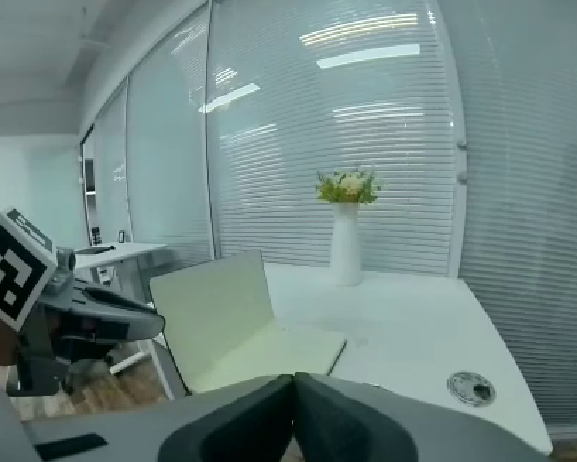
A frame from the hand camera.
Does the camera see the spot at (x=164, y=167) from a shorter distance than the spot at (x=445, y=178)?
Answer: no
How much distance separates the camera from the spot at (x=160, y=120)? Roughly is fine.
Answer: roughly 50 inches
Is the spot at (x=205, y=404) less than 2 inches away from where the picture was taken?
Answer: no
